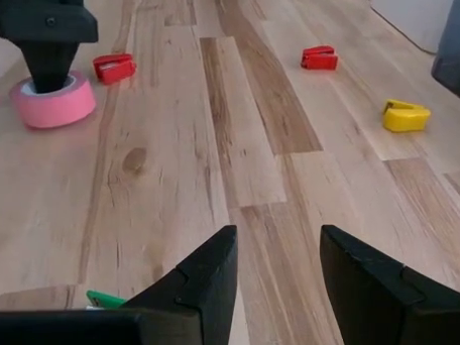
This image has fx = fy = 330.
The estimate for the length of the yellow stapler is 3.9cm.
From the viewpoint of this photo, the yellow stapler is 29.0cm away.
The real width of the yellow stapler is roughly 2.7cm.
